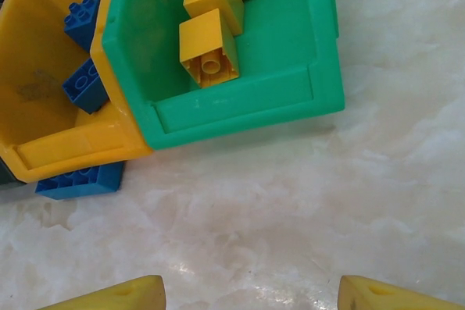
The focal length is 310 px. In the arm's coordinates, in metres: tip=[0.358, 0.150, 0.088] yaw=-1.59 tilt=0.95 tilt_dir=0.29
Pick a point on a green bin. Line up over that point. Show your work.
Green bin: at (250, 94)
Going straight down, the gripper lands at: (308, 301)
Error right in the image ≈ -0.014 m
Error up in the image ≈ 0.104 m
Image right, in the arm's axes = (cos(yaw), sin(yaw)) = (cos(-1.59), sin(-1.59)) = (-0.019, -1.000)
Image up, in the arm's axes = (-sin(yaw), cos(yaw)) = (1.000, -0.019)
Move = error right × image right + error up × image up = -0.014 × (-0.019, -1.000) + 0.104 × (1.000, -0.019) = (0.104, 0.012) m
New position = tip + move = (0.358, 0.150) + (0.104, 0.012) = (0.462, 0.162) m
Distance to move = √(0.104² + 0.012²) = 0.105 m
Lined up before moving (within 0.02 m)? 0.105 ≥ 0.02, so no
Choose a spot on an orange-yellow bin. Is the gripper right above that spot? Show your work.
Orange-yellow bin: at (55, 153)
Going straight down, the gripper lands at: (308, 301)
Error right in the image ≈ -0.163 m
Error up in the image ≈ 0.098 m
Image right, in the arm's axes = (cos(yaw), sin(yaw)) = (cos(-1.59), sin(-1.59)) = (-0.019, -1.000)
Image up, in the arm's axes = (-sin(yaw), cos(yaw)) = (1.000, -0.019)
Move = error right × image right + error up × image up = -0.163 × (-0.019, -1.000) + 0.098 × (1.000, -0.019) = (0.101, 0.161) m
New position = tip + move = (0.358, 0.150) + (0.101, 0.161) = (0.459, 0.311) m
Distance to move = √(0.101² + 0.161²) = 0.190 m
Lined up (within 0.02 m)? 0.190 ≥ 0.02, so no
